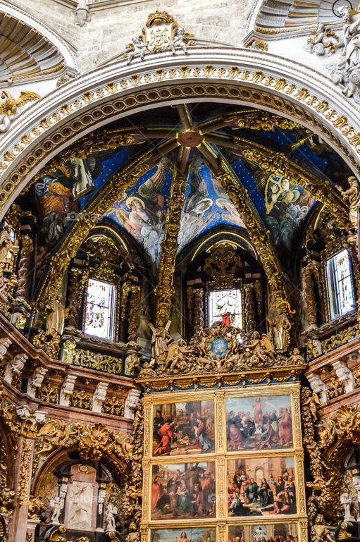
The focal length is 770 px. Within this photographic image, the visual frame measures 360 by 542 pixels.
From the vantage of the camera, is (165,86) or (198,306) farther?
(198,306)

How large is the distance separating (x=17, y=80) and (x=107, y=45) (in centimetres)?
243

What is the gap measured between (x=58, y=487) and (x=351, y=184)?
10901 millimetres

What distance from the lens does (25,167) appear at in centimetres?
1857

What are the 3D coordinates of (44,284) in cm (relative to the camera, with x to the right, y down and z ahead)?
(-382, 38, 2178)

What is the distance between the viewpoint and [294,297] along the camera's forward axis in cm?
2299

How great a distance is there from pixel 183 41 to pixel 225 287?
8343 millimetres

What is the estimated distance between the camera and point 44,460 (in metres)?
20.1

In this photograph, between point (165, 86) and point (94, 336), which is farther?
point (94, 336)

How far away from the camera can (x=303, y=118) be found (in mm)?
17855

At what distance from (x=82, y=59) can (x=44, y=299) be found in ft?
21.4

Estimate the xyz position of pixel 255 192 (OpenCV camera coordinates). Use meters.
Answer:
(2.22, -2.31, 22.96)

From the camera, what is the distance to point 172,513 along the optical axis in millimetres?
20370

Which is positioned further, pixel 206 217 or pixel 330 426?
pixel 206 217

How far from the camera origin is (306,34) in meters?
18.1

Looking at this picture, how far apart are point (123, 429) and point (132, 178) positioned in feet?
23.4

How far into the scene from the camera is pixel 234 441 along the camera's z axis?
20946 millimetres

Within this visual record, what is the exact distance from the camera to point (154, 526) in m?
20.2

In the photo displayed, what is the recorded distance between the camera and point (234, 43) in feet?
61.3

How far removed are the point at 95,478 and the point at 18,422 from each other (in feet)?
9.74

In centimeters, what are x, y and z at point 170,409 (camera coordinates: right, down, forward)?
(-28, 392, 2173)
